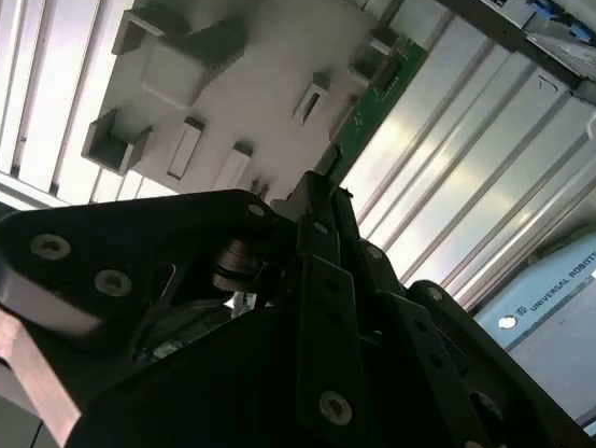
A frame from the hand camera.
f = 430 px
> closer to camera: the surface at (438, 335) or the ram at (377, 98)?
surface at (438, 335)
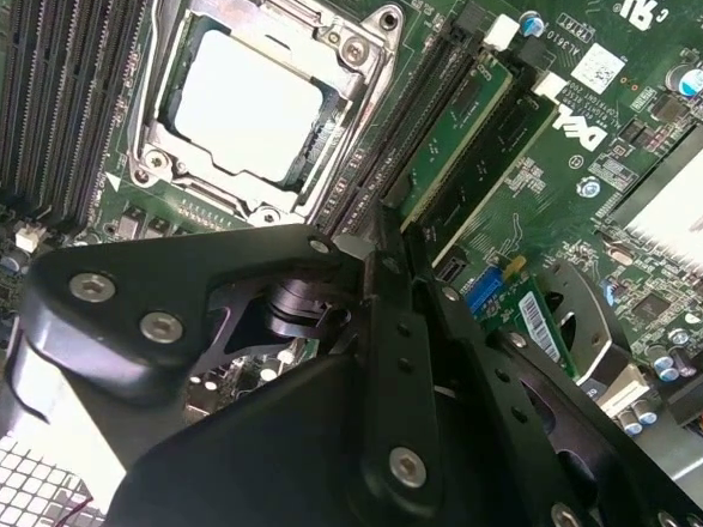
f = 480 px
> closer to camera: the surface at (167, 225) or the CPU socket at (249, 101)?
CPU socket at (249, 101)
